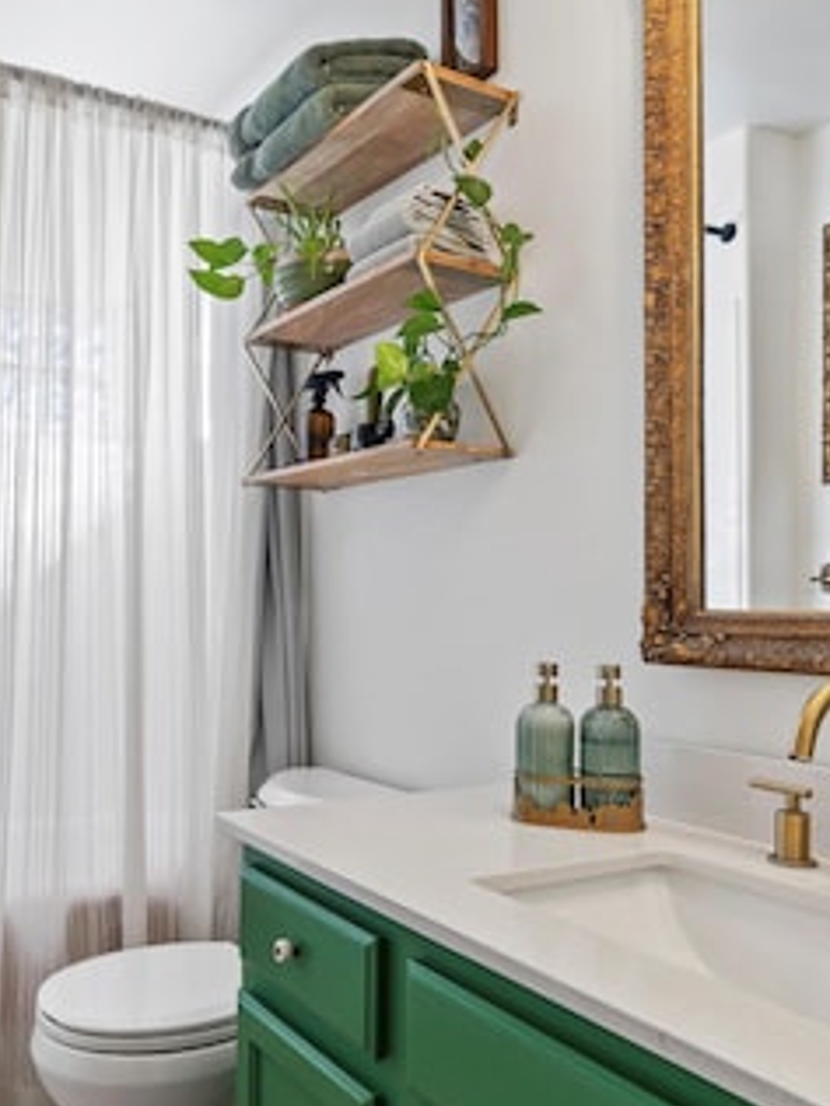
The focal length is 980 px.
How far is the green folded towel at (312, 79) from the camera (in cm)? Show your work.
Edge pixels: (231, 142), (419, 42)
Actual span ≈ 39.8 cm
Span in pixels = √((419 − 231)² + (142 − 42)²) = 213 px
Depth = focal length × actual span / span in pixels = 980 × 39.8 / 213 = 183.1 cm
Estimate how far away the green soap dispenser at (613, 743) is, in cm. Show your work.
Edge pixels: (608, 663), (611, 810)
Actual span ≈ 20.2 cm
Span in pixels = √((611 − 608)² + (810 − 663)²) = 147 px
Depth = focal length × actual span / span in pixels = 980 × 20.2 / 147 = 134.7 cm
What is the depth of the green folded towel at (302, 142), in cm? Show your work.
Edge pixels: (236, 187), (358, 85)
Actual span ≈ 30.5 cm
Span in pixels = √((358 − 236)² + (187 − 85)²) = 159 px
Depth = focal length × actual span / span in pixels = 980 × 30.5 / 159 = 188.0 cm
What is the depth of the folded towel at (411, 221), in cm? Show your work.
Edge pixels: (345, 241), (492, 230)
Actual span ≈ 25.2 cm
Span in pixels = √((492 − 345)² + (241 − 230)²) = 147 px
Depth = focal length × actual span / span in pixels = 980 × 25.2 / 147 = 168.0 cm
